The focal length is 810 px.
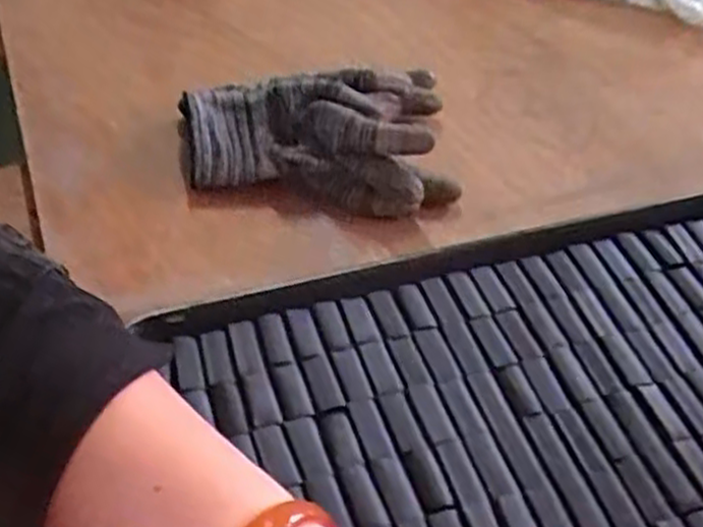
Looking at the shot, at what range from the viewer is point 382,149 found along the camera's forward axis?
49.6cm

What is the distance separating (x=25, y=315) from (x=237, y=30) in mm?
359

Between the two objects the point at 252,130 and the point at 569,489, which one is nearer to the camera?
the point at 569,489

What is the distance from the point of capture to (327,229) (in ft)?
1.605

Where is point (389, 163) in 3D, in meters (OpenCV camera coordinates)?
(0.023, -0.061, 0.491)

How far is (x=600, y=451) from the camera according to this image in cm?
37.5

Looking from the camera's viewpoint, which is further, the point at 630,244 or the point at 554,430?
the point at 630,244

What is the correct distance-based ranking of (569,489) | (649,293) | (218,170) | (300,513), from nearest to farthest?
1. (300,513)
2. (569,489)
3. (649,293)
4. (218,170)

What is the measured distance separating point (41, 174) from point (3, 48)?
0.166 m

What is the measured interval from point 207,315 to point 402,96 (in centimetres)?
22.0

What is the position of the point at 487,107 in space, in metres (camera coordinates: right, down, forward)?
(0.097, -0.111, 0.580)

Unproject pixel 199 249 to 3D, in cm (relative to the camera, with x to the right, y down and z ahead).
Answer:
(-8.8, -0.8, 46.4)

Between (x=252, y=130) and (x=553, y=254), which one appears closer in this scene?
(x=553, y=254)

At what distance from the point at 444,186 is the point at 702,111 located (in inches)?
8.00

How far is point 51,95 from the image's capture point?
54.9 centimetres

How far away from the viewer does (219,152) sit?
507 mm

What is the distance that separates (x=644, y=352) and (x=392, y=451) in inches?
5.74

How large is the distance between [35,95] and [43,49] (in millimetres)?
57

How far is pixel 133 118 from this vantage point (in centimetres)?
54.7

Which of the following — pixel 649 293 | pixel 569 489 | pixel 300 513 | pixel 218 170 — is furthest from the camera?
pixel 218 170

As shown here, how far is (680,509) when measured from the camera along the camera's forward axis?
1.179ft

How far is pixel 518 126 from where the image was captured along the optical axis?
56.7 centimetres

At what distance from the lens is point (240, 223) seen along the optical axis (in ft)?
1.566
